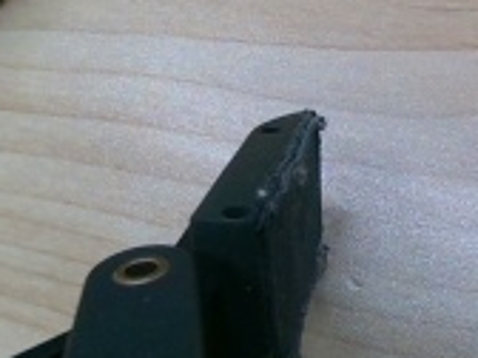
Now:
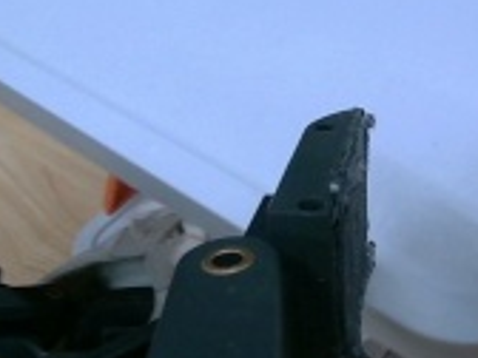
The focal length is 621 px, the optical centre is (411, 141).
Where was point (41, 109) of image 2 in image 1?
out of view
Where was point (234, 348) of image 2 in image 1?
on the gripper
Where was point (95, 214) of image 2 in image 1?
out of view
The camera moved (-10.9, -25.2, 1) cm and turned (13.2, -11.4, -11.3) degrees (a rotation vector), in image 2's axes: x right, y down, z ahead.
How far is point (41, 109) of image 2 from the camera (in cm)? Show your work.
Same point in image 1: out of view, so can't triangulate
Depth by eye: about 16.4 cm
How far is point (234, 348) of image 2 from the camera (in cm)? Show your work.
Same point in image 1: it moves with the camera, so can't triangulate
Depth by eye: about 5.7 cm
